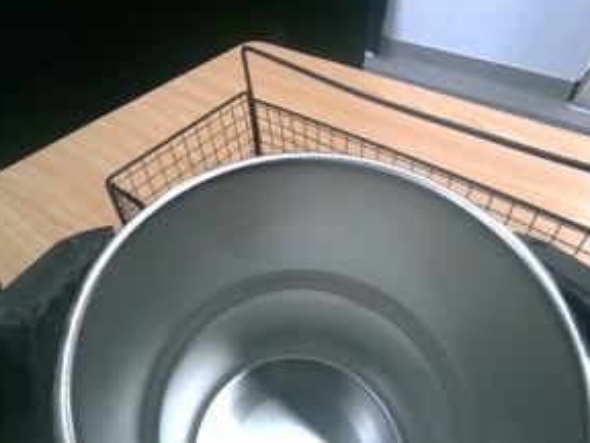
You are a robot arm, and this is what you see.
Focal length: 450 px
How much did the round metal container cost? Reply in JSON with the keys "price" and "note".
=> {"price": null, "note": "The photo can't show what the container cost."}
please estimate depth for the spot at pixel (62, 208)
Use mm.
=> I'd say 399 mm.
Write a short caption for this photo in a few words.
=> Metal container above a wire basket
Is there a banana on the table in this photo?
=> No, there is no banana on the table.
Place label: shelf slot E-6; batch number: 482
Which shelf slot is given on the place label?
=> The place label gives shelf slot E-6.
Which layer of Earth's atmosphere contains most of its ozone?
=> Most of Earth's ozone is in the stratosphere.
How far away does the basket seen at (214, 142) sit from the point where this was shot, in mm?
=> Roughly 460 mm.
